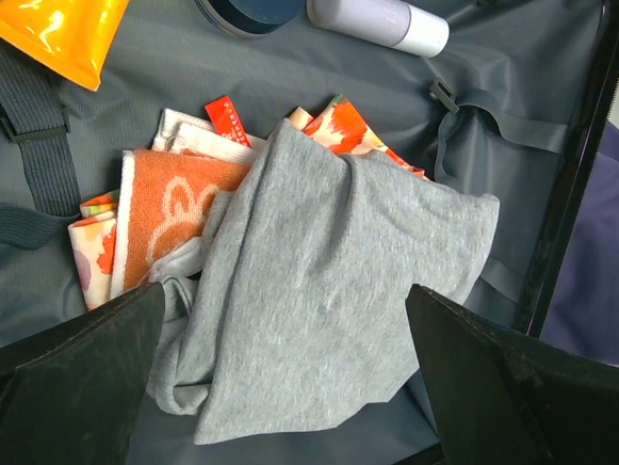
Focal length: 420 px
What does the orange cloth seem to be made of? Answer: It seems to be made of looped terry fabric, like a towel.
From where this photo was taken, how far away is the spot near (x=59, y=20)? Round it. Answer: 17 cm
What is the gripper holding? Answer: The gripper doesn't appear to be holding anything; its jaws are open over the grey cloth.
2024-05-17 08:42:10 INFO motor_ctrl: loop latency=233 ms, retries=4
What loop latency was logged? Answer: The logged loop latency was 233 ms.
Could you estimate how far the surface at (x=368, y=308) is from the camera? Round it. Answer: 26 cm
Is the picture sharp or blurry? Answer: Mostly sharp
